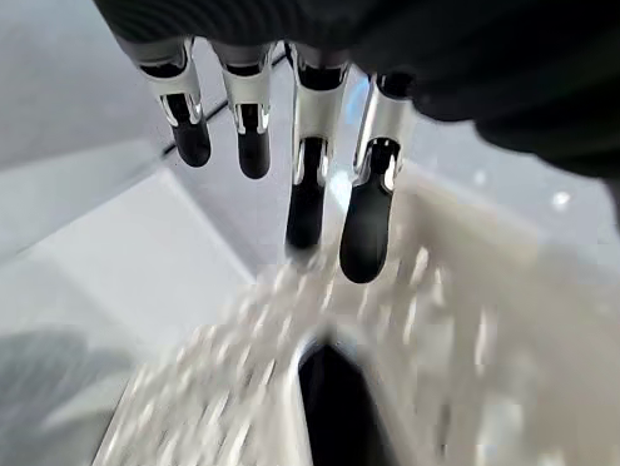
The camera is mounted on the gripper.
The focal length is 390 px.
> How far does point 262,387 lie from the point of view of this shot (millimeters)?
150
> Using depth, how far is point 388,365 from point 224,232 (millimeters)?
326
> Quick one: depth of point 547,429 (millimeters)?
145
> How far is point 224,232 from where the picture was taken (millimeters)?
442
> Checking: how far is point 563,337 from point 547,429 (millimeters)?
36
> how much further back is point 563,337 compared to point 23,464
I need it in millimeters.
26
